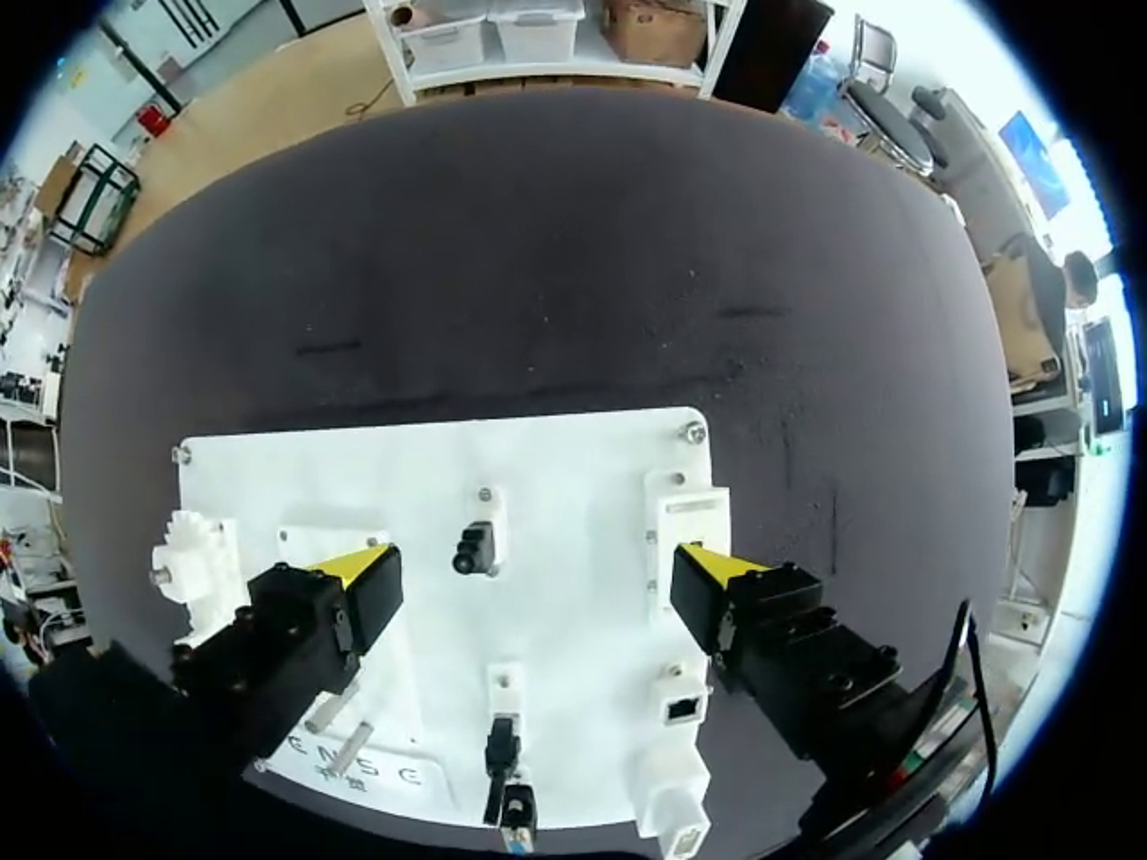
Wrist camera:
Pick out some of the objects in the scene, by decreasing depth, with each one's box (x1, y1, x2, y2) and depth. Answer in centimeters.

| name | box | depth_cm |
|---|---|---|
| white assembly board | [177, 407, 729, 830] | 14.5 |
| white plastic socket block | [475, 486, 509, 577] | 14.4 |
| white plastic socket block | [487, 663, 525, 747] | 13.7 |
| white plastic socket block | [645, 471, 731, 620] | 12.9 |
| white plastic socket block | [651, 663, 710, 727] | 12.5 |

